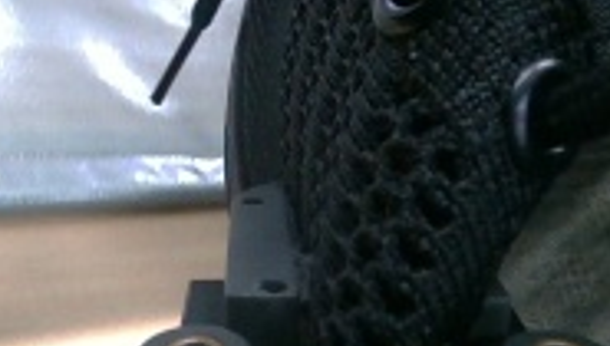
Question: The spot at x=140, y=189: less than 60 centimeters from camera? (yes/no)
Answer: Yes.

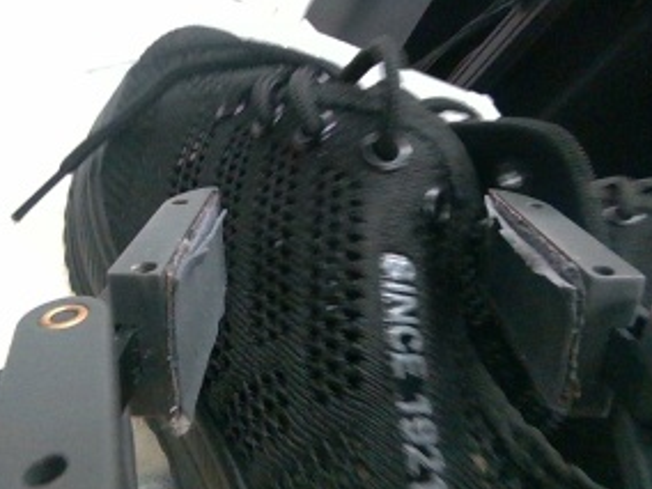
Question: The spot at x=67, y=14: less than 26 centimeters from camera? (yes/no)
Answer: No.

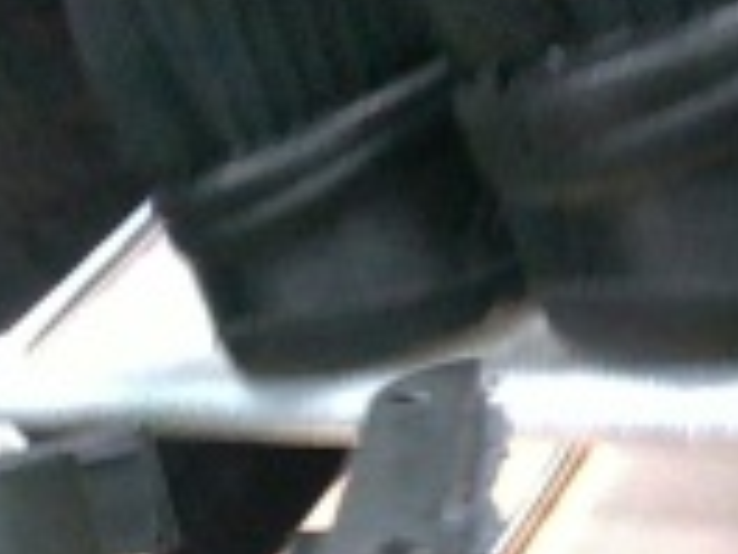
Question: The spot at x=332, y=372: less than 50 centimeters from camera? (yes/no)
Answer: Yes.

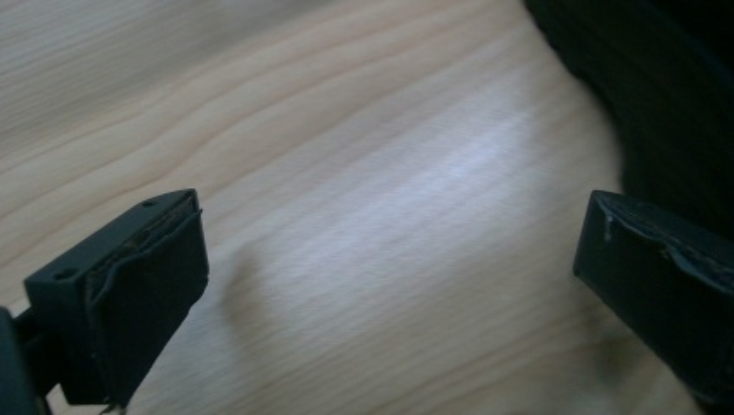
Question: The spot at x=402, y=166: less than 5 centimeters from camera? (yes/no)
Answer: No.

